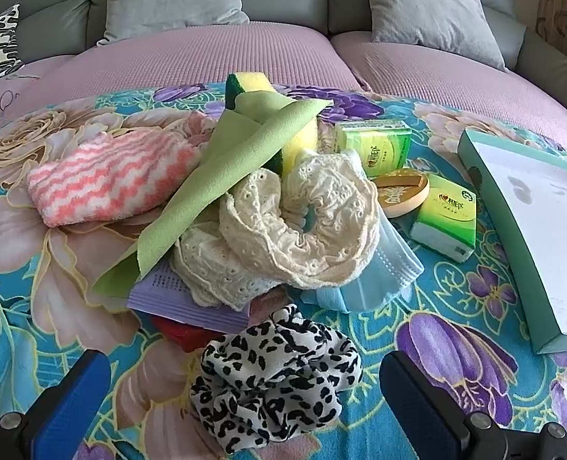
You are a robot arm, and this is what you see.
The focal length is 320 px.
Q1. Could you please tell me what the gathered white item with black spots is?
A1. A scrunchie

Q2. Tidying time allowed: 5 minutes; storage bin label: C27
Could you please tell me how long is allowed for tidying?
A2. The time allowed for tidying is 5 minutes.

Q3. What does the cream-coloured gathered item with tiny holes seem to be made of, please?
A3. It seems to be made of soft fabric.

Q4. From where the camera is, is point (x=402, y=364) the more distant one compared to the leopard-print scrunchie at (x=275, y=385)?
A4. No.

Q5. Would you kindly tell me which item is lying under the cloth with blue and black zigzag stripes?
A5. The zigzag-striped cloth is coral pink and white, not blue and black.

